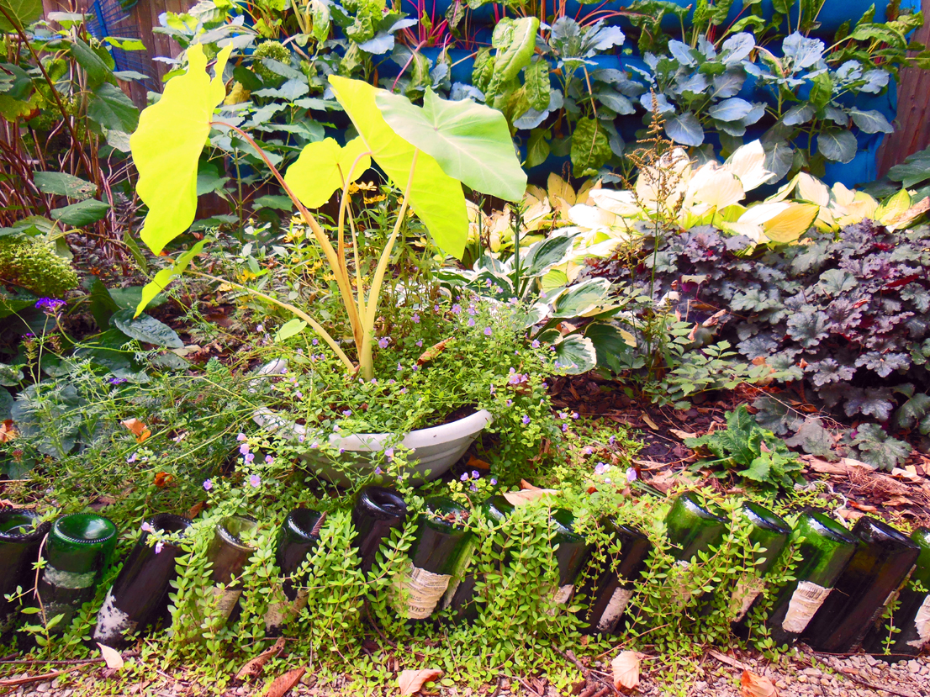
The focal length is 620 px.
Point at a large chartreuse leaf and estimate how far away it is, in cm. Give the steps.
Position in the image: (176, 148)
Endpoints: (150, 248), (200, 45)
Size in pixels = √((200 - 150)² + (248 - 45)²) = 209 px
Actual size ≈ 27.9 cm
Distance = focal length × actual size / size in pixels = 620 × 27.9 / 209 = 82.8 cm
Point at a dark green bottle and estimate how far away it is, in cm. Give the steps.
Position in the image: (862, 587)
Endpoints: (822, 651), (897, 530)
Size in pixels = √((897 - 822)² + (651 - 530)²) = 142 px
Actual size ≈ 19.5 cm
Distance = focal length × actual size / size in pixels = 620 × 19.5 / 142 = 85.1 cm
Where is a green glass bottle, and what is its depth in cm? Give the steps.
Position in the image: (810, 573)
Endpoints: (781, 643), (832, 520)
Size in pixels = √((832 - 781)² + (643 - 520)²) = 133 px
Actual size ≈ 18.4 cm
Distance = focal length × actual size / size in pixels = 620 × 18.4 / 133 = 85.8 cm
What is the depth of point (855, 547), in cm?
84.7
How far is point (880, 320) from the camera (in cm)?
123.8
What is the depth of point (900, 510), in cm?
110.0
